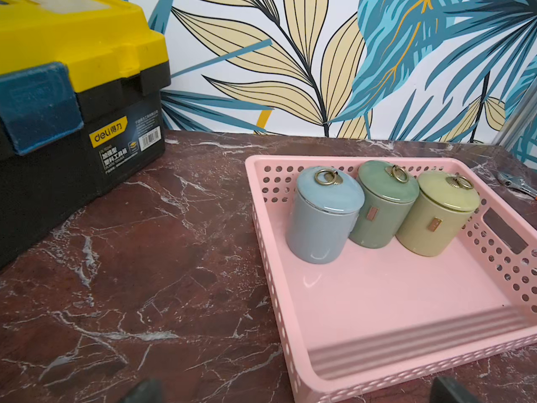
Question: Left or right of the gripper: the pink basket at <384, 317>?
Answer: The answer is right.

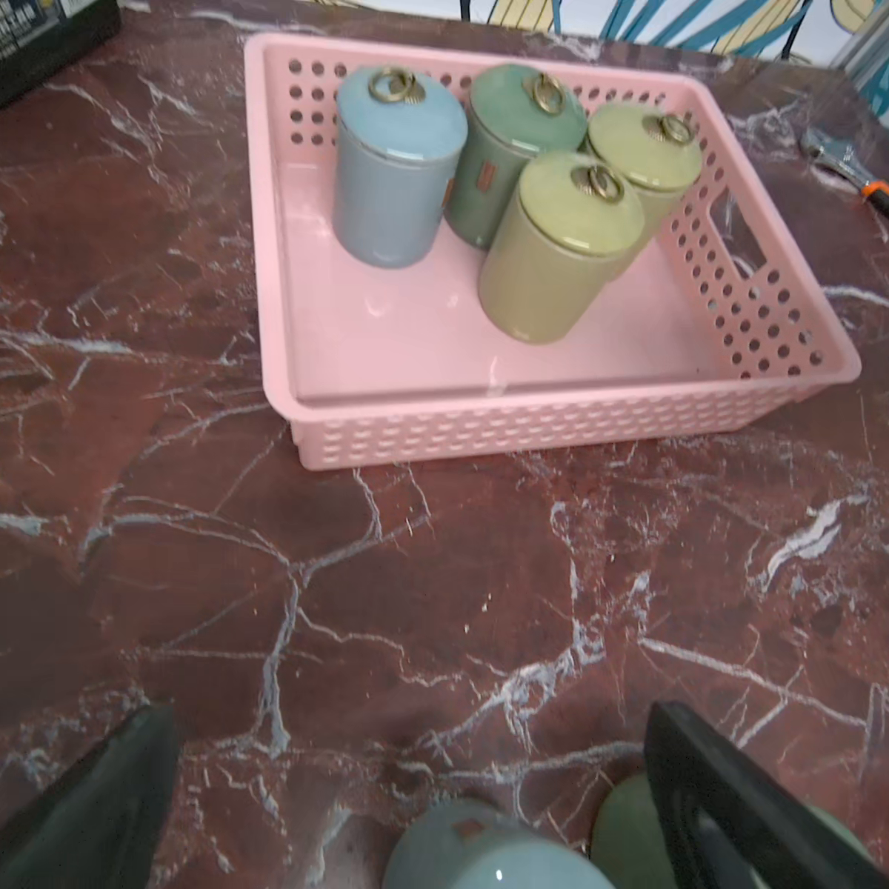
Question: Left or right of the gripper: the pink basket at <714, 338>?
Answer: The answer is right.

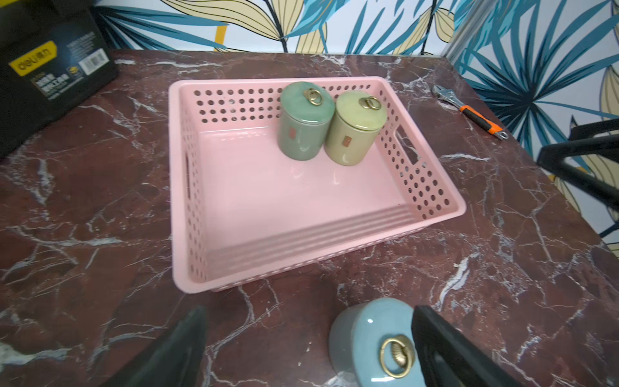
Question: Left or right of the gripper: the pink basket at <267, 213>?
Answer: The answer is left.

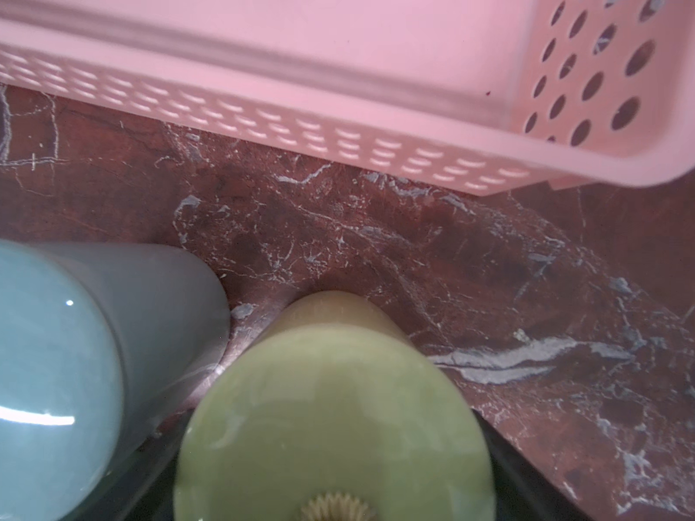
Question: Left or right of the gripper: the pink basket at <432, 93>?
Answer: The answer is right.

